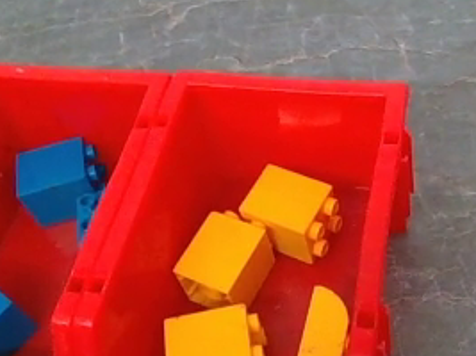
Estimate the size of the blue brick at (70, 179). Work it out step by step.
Actual size: about 4.8 cm
Opposite edges: (16, 194), (104, 170)
Size in the image = sqrt((104 - 16)^2 + (194 - 170)^2) = 91 px
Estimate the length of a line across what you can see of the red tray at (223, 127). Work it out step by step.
Actual size: about 12.8 cm
Opposite edges: (83, 252), (380, 292)
Size in the image = sqrt((380 - 83)^2 + (292 - 252)^2) = 300 px
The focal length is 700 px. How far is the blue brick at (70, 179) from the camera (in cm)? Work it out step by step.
Distance = focal length * actual size / size in the image = 700 * 4.8 / 91 = 36.9 cm
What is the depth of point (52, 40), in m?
0.501
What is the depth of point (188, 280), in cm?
34.5
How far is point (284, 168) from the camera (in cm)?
38.0
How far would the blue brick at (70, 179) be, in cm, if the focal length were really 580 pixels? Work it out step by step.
Distance = focal length * actual size / size in the image = 580 * 4.8 / 91 = 30.6 cm
